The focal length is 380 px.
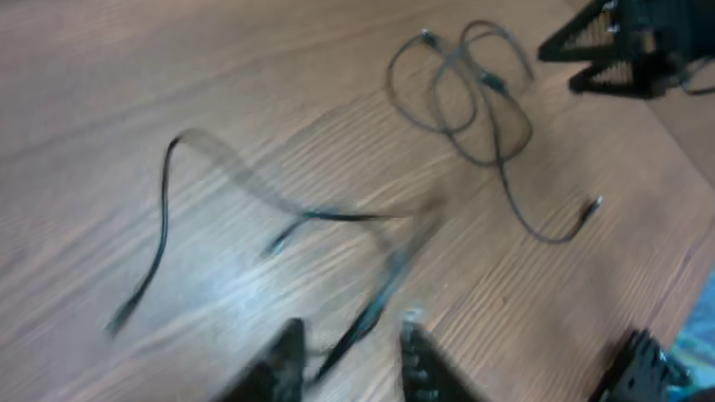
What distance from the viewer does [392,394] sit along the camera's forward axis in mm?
392

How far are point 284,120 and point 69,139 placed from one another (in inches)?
8.51

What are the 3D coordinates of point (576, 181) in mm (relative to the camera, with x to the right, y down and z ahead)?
(350, -32, 601)

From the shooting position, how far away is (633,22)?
0.294 metres

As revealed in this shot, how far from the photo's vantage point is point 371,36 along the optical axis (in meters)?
0.554

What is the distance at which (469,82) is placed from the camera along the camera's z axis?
592 millimetres

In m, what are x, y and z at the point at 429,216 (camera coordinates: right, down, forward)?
(0.092, 0.019, 0.483)

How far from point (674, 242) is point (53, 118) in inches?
35.11

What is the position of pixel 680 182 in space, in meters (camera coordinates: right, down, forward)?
(0.604, -0.035, 0.700)

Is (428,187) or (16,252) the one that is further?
(428,187)

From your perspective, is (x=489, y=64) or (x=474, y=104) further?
(x=489, y=64)

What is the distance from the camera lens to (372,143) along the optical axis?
489mm

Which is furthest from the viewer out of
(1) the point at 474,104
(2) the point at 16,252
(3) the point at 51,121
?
(1) the point at 474,104

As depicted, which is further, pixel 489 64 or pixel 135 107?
pixel 489 64

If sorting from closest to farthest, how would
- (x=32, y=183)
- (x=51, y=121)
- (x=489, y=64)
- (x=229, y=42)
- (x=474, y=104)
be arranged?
(x=32, y=183) → (x=51, y=121) → (x=229, y=42) → (x=474, y=104) → (x=489, y=64)

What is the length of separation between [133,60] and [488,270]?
488 millimetres

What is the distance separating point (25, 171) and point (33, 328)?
0.466 ft

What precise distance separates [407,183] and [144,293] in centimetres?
31.6

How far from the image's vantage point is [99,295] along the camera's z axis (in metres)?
0.334

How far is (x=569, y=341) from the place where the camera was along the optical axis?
1.616 feet

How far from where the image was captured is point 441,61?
58.7 centimetres

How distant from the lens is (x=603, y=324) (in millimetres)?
522

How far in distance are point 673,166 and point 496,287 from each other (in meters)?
0.512
